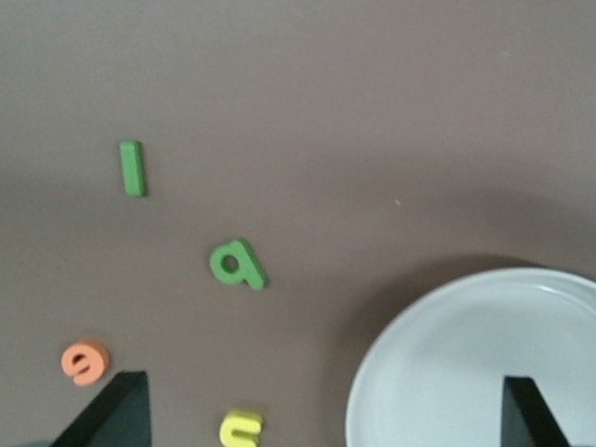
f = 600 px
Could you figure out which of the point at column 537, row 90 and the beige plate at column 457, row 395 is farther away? beige plate at column 457, row 395
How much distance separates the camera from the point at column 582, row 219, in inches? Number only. 13.4
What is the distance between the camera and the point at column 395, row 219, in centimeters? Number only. 35.2
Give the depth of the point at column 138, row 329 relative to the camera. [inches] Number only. 15.3
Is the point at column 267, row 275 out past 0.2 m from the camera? Yep
